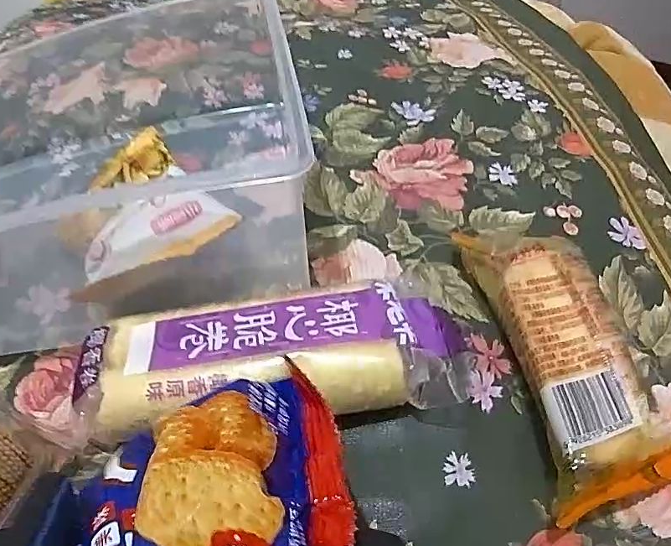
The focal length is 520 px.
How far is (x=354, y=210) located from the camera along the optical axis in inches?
8.89

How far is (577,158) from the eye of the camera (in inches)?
9.21

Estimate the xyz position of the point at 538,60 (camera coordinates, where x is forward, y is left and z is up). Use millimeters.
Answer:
(303, -140, 140)

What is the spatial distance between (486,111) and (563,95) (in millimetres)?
57

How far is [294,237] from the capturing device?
0.153 m

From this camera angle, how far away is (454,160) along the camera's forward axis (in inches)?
9.31

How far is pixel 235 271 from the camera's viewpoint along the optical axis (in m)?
0.160

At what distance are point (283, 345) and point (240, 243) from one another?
33mm

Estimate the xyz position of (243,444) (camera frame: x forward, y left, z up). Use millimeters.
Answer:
(97, 17, -33)

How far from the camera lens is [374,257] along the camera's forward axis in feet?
0.673

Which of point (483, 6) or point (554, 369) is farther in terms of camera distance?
point (483, 6)

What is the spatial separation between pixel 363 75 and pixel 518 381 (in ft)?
0.708

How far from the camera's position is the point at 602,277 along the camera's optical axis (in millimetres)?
189

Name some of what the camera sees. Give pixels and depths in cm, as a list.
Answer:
- orange-ended biscuit pack [571,360]: 14.1 cm
- floral cloth [538,142]: 24.4 cm
- purple-labelled roll pack [270,351]: 14.4 cm

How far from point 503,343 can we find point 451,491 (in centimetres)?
5.5

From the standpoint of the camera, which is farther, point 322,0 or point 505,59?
point 322,0

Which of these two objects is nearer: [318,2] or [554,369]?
[554,369]

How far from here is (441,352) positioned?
149 millimetres
